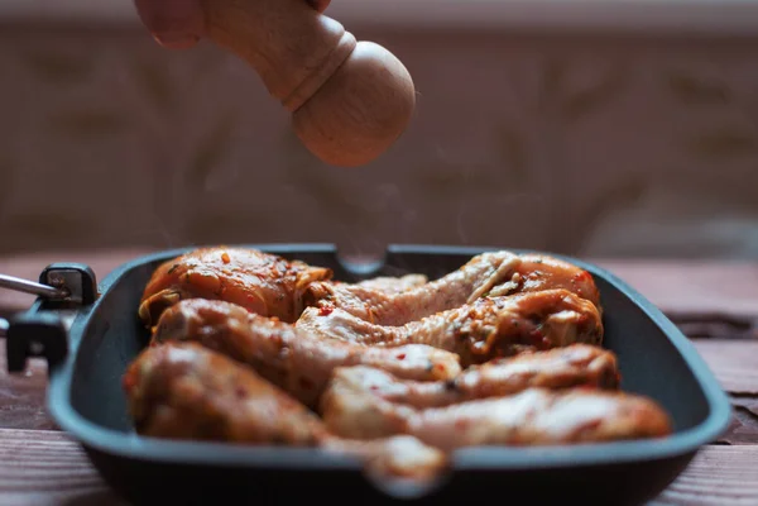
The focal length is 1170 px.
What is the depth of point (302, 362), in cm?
52.0
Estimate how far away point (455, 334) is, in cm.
57.2
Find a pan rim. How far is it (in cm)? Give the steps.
Location: (330, 461)
Endpoints: (47, 395), (729, 405)
Span in pixels = √((729 − 47)² + (405 − 395)²) = 682 px
Physical span ≈ 24.7 cm
Depth = focal length × physical span / span in pixels = 1170 × 24.7 / 682 = 42.4 cm
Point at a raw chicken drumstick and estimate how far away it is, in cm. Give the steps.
Location: (493, 416)
Endpoints: (324, 414), (670, 424)
Span in pixels = √((670 − 324)² + (424 − 414)²) = 346 px
Physical span ≈ 13.7 cm
Depth = focal length × physical span / span in pixels = 1170 × 13.7 / 346 = 46.3 cm
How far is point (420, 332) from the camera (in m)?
0.584
